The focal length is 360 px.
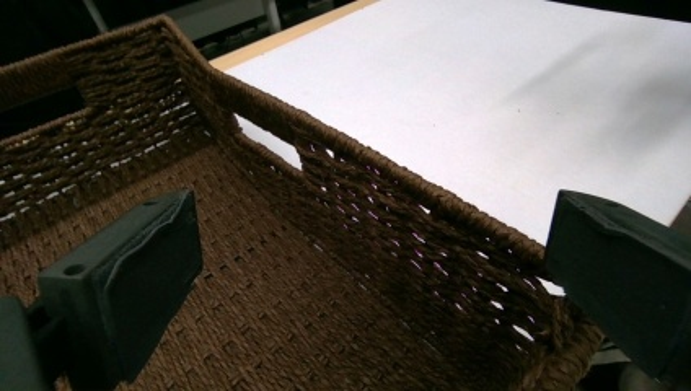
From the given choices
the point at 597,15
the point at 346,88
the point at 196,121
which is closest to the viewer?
the point at 196,121

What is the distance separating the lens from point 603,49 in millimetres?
430

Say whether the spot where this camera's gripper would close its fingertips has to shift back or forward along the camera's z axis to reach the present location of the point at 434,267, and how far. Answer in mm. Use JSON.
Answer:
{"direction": "forward", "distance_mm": 46}

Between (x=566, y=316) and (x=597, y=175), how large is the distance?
0.25 metres

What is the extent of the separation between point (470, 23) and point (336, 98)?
264 mm

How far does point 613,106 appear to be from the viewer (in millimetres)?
349

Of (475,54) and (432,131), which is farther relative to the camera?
(475,54)

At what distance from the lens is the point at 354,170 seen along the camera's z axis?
162 mm

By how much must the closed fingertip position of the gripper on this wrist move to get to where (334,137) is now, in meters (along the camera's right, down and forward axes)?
(-0.015, -0.028, 0.049)

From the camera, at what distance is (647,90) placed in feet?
1.19

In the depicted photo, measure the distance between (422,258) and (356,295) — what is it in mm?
84

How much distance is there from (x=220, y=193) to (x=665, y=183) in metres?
0.36

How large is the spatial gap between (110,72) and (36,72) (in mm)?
49

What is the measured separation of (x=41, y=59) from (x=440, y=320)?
13.65 inches

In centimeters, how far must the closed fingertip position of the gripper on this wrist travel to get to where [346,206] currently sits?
7.9

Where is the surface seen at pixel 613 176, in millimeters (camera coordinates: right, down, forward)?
(218, -16, 285)

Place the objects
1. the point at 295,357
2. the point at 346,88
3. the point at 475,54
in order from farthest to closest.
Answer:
the point at 475,54 > the point at 346,88 > the point at 295,357

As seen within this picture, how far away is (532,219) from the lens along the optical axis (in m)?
0.26

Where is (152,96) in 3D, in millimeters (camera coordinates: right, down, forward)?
(-187, -96, 340)

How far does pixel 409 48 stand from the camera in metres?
0.47

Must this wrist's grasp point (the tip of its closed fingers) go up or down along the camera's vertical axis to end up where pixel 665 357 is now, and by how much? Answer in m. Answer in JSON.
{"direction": "down", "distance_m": 0.026}

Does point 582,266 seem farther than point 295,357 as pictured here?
No

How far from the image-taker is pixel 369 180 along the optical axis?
0.520 ft

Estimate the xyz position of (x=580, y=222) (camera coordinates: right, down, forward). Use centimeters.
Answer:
(5.3, 0.6, 7.9)

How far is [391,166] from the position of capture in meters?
0.14

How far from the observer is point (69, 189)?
33.2 cm

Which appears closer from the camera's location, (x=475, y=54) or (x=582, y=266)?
(x=582, y=266)
